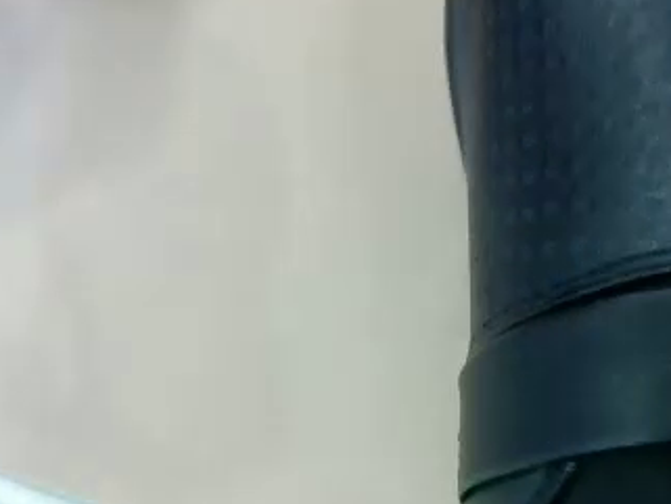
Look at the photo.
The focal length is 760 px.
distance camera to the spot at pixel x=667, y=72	102 mm
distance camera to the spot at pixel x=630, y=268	96 mm
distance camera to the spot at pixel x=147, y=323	436 mm
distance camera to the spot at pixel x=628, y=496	88 mm
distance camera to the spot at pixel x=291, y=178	413 mm
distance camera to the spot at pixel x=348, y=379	393 mm
